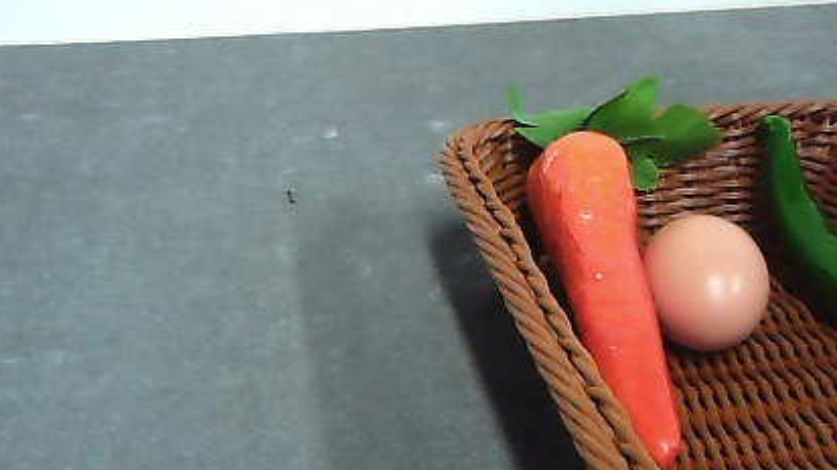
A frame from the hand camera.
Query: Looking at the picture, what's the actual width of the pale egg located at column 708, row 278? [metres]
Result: 0.041 m
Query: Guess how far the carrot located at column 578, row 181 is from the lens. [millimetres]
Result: 341 mm
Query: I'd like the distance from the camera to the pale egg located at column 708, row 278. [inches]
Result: 12.5 in
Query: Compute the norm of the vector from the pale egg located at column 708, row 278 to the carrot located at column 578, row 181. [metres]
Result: 0.058 m
